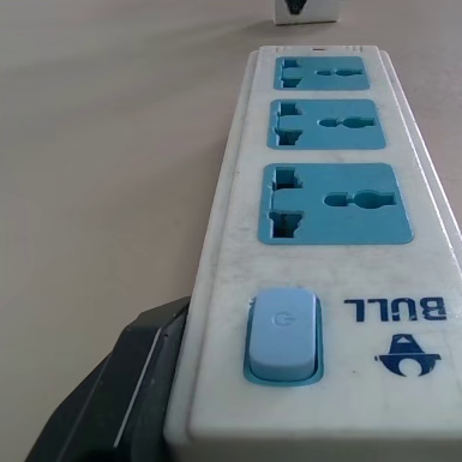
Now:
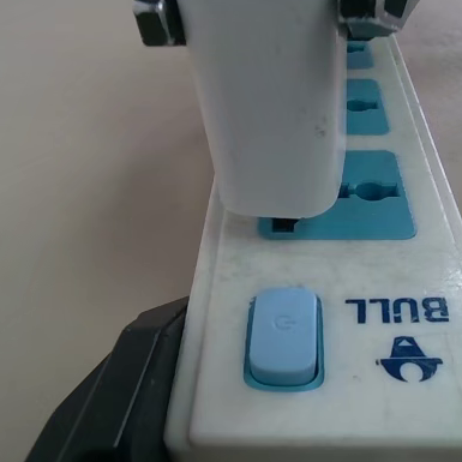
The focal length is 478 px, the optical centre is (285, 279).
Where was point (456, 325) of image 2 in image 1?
[454, 324]
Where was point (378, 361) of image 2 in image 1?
[377, 357]
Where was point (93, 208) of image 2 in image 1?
[104, 224]
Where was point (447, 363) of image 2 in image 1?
[445, 358]
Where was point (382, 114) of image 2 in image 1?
[379, 130]
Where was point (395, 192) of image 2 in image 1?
[392, 201]
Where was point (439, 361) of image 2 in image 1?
[438, 357]
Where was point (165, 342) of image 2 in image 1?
on the gripper
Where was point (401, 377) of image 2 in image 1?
[400, 372]
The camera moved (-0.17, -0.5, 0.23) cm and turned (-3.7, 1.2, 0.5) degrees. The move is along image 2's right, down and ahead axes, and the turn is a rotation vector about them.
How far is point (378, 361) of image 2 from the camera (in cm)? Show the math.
Match in image 1: (377, 357)
Lens distortion: small
With the camera's turn undone = (377, 357) rotated by (3.7, -1.2, -0.5) degrees = (366, 325)
Disparity in y = 325 - 361 = -36 px
Pixels from centre = 325 - 279 = 46 px
Depth = (focal length * move down - pixels from centre * move ahead) / disparity = (478 * (-0.5) - 46 * 0.23) / (-36) = (-239 - 10.58) / (-36) = -249.58 / (-36) = 6.9 cm
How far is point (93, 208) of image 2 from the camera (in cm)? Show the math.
Match in image 1: (104, 224)
Lens distortion: small
With the camera's turn undone = (104, 224) rotated by (3.7, -1.2, -0.5) degrees = (90, 194)
Disparity in y = 194 - 208 = -14 px
Pixels from centre = 194 - 279 = -85 px
Depth = (focal length * move down - pixels from centre * move ahead) / disparity = (478 * (-0.5) - (-85) * 0.23) / (-14) = (-239 - (-19.55)) / (-14) = -219.45 / (-14) = 15.7 cm
